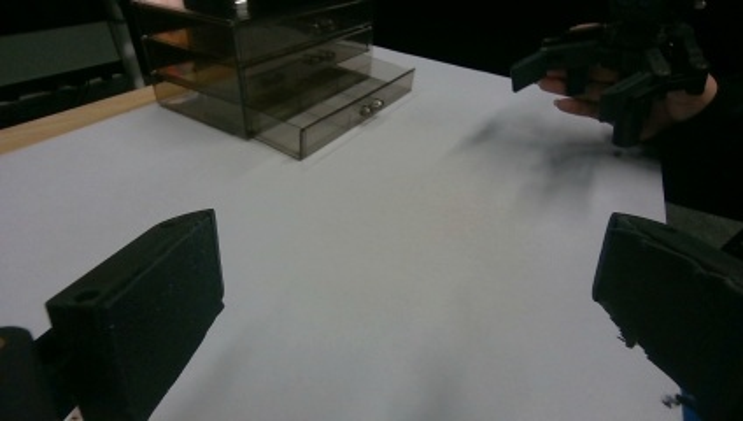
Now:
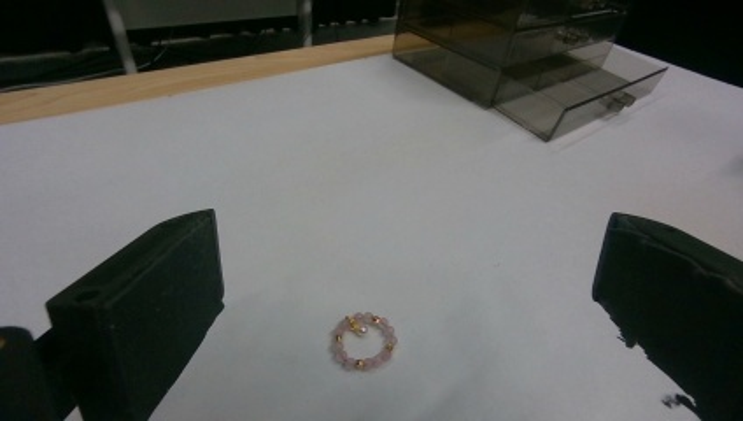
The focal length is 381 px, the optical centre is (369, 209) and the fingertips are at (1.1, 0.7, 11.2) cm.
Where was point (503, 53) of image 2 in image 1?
[239, 90]
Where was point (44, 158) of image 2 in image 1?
out of view
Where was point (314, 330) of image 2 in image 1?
out of view
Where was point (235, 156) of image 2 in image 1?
out of view
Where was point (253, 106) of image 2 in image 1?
out of view
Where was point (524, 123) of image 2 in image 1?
[281, 147]
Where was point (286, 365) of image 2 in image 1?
out of view
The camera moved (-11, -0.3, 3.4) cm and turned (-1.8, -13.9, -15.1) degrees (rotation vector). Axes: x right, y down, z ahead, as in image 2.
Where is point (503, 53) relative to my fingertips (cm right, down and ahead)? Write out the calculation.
In image 1: (239, 90)
Lens distortion: small
With the camera's turn undone = (239, 90) rotated by (1.8, 13.9, 15.1) degrees = (369, 65)
Shift in x = 369 - 503 = -134 px
Pixels from centre = 369 - 369 = 0 px
Depth = (focal length * move right - pixels from centre * move ahead) / shift = (381 * (-11) - 0 * 3.4) / (-134) = (-4191 - 0) / (-134) = -4191 / (-134) = 31.3 cm
Right of the camera ~ 11.1 cm
Down from the camera ~ -13.0 cm
From the fingertips = (right, down, depth) - fingertips = (11.1, -13.0, 31.3) - (1.1, 0.7, 11.2) = (10.0, -13.7, 20.1) cm
Is that point where the fingertips would close? no
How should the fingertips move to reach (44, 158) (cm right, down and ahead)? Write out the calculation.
In image 1: out of view, so can't triangulate
Depth ~ 21.9 cm
Right of the camera ~ -18.9 cm
Down from the camera ~ -3.0 cm
From the fingertips = (right, down, depth) - fingertips = (-18.9, -3.0, 21.9) - (1.1, 0.7, 11.2) = (-20.0, -3.7, 10.7) cm
Is that point where the fingertips would close? no
